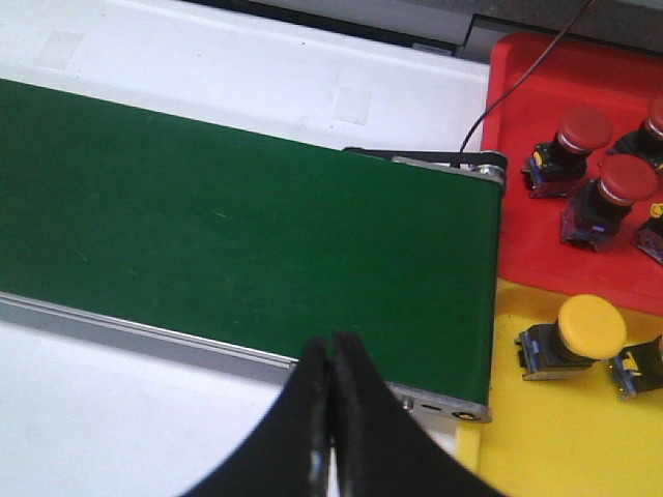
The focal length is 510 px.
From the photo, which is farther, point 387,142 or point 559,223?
point 387,142

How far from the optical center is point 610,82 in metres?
0.470

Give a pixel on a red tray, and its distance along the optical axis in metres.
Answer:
(528, 250), 0.399 metres

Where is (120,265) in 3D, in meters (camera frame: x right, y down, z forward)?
(-0.123, 0.017, 0.305)

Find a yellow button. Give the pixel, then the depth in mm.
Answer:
(589, 326), 293 mm

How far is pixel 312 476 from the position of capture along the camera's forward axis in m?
0.064

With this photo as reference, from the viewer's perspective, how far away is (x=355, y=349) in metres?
0.103

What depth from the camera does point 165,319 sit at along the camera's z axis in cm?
29.2

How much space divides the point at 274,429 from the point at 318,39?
0.481 metres

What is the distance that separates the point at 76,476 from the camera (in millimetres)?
314

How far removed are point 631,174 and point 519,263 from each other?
0.319ft

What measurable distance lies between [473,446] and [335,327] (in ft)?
0.363

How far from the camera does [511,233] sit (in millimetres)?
406

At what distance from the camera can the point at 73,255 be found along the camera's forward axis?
0.307m

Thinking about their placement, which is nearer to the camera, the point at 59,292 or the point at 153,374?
the point at 59,292

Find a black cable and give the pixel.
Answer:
(521,80)

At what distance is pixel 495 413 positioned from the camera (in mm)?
343

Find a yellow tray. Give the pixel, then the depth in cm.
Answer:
[539, 436], 33.7 cm

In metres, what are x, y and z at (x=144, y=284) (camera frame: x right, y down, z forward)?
(-0.108, 0.028, 0.301)

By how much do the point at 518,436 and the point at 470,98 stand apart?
29.3cm

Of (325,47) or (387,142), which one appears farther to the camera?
(325,47)
